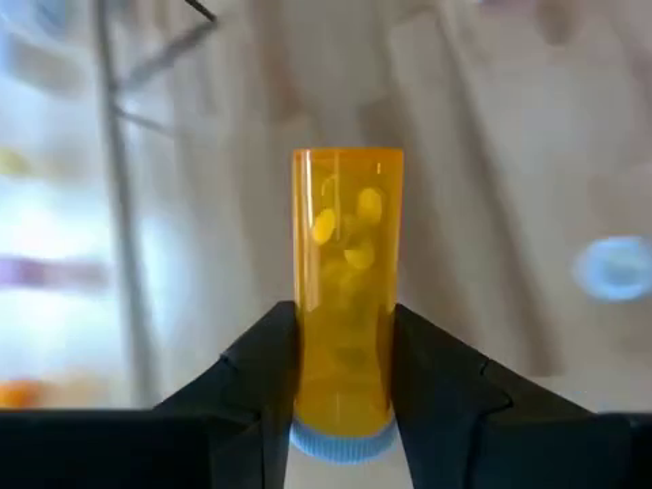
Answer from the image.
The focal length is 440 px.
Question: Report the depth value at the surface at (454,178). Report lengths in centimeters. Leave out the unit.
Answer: 31.7

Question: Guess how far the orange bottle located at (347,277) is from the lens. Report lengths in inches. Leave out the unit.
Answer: 3.4

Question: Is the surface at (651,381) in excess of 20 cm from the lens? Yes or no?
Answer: Yes.

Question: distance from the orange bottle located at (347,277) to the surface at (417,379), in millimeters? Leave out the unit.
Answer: 23

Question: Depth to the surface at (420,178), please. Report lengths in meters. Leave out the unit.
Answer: 0.329

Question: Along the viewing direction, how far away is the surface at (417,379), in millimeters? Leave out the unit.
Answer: 79

